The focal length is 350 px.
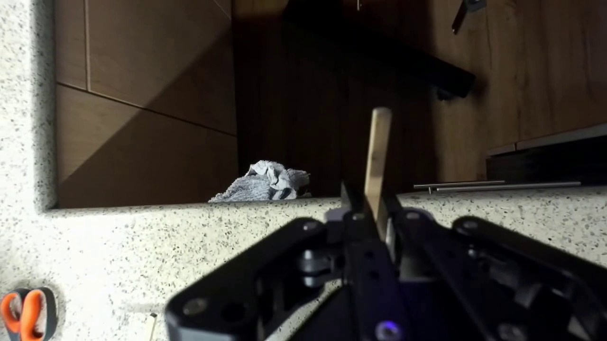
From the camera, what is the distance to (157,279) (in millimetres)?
413

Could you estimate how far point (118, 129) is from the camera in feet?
2.062

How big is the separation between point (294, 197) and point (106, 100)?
1.291ft

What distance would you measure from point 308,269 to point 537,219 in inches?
12.43

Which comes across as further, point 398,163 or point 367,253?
point 398,163

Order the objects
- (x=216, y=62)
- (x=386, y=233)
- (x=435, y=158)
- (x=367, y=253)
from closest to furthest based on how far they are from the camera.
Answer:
(x=367, y=253) < (x=386, y=233) < (x=216, y=62) < (x=435, y=158)

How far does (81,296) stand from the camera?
0.432 meters

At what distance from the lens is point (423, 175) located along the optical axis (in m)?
1.171

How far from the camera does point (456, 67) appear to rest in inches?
43.35

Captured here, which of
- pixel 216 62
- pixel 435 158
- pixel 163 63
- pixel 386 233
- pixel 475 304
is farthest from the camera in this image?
pixel 435 158

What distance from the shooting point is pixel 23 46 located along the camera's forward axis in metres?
0.458

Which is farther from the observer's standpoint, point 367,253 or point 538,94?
point 538,94

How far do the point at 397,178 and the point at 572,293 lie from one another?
1.117 meters

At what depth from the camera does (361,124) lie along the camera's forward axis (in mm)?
1210

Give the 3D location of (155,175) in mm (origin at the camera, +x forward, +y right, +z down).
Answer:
(730, -314, 10)

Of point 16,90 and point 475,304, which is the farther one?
point 16,90

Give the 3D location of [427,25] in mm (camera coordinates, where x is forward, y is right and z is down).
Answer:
(1178, 414, -493)

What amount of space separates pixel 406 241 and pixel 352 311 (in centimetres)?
4.7

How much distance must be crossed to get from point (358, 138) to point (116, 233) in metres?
0.908

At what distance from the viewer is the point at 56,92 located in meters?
0.506

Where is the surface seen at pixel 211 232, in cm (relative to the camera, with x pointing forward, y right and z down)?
(40.2, -10.8, 7.1)

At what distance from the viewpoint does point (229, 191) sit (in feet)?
1.567

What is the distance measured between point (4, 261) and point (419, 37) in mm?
1210
